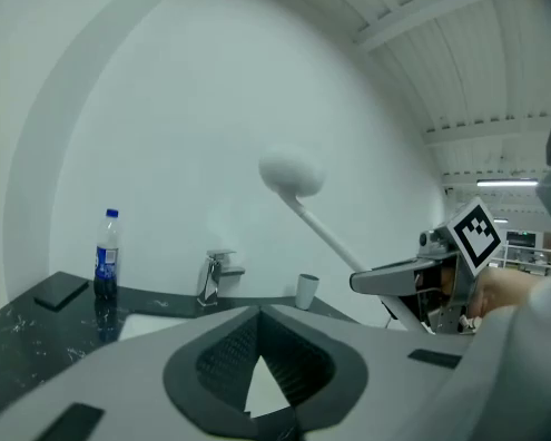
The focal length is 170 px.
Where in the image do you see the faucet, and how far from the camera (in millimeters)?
[217,274], 532 millimeters

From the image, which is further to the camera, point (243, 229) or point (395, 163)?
point (395, 163)

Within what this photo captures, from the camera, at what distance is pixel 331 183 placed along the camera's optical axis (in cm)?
88.4

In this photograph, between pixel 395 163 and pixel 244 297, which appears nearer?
pixel 244 297

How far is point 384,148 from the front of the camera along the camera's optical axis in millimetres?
1225

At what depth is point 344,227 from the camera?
963mm

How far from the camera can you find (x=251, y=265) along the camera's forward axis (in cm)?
66.1

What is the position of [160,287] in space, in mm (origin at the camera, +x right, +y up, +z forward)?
(-394, -236, 482)

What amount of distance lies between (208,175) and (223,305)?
467 mm

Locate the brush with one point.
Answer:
(292, 172)

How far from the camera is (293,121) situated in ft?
2.426

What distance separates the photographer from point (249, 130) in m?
0.628

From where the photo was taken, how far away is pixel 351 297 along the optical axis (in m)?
1.070

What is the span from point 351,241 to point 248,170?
2.478 feet

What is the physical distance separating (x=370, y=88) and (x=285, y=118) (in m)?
1.133

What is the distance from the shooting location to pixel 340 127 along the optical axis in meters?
0.920

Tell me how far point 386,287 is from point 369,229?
42.70 inches

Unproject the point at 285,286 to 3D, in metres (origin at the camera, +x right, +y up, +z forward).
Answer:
(0.050, -0.311, 0.757)

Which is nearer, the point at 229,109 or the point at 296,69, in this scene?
the point at 229,109
